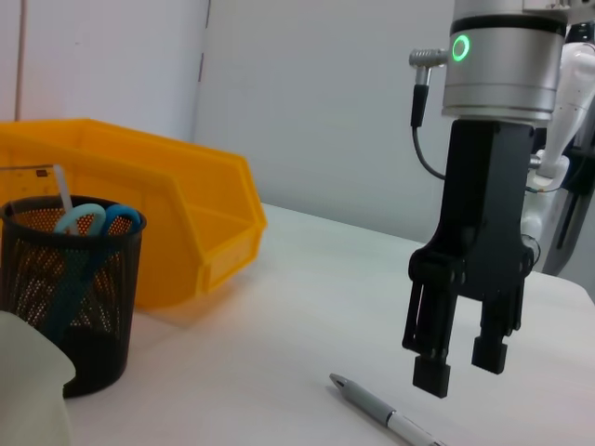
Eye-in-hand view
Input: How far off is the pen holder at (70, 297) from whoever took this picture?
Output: about 13.0 in
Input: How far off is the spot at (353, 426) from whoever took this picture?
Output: about 14.5 in
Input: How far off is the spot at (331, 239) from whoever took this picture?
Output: about 29.6 in
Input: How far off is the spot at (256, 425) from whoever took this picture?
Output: about 13.8 in
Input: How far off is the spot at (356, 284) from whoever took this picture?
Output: about 24.0 in
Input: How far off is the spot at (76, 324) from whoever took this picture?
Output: about 13.3 in
